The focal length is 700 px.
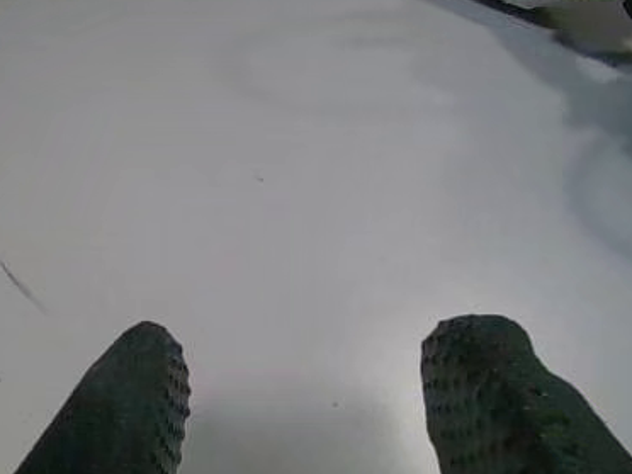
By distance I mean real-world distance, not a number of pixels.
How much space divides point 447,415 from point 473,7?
336 mm

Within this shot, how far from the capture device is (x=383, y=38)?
0.37 metres

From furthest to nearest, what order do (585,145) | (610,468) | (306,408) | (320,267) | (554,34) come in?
(554,34)
(585,145)
(320,267)
(306,408)
(610,468)

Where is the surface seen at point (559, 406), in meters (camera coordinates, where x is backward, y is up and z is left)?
(-0.073, -0.018, -0.025)

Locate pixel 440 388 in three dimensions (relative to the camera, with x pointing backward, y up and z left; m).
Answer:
(-0.095, -0.021, -0.017)

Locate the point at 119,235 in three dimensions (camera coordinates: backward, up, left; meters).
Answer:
(-0.251, 0.001, 0.073)

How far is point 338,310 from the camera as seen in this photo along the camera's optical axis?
0.22m

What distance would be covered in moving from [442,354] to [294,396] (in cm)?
10.9

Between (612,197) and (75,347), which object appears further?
(612,197)

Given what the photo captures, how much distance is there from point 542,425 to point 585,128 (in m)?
0.26

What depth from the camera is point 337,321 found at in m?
0.22

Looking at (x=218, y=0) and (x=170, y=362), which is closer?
(x=170, y=362)

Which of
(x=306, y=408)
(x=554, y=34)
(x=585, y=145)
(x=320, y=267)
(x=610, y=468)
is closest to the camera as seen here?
(x=610, y=468)

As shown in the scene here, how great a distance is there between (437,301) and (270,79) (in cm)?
15.6

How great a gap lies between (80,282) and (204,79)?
0.14 metres

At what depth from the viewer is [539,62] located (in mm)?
346

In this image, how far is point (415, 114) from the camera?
31.3cm

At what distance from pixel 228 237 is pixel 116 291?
45mm

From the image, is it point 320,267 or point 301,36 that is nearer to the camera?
point 320,267

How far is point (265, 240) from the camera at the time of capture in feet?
0.82

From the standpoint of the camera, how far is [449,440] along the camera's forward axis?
94mm

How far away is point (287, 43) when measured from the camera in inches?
14.31

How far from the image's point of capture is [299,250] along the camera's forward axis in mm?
245
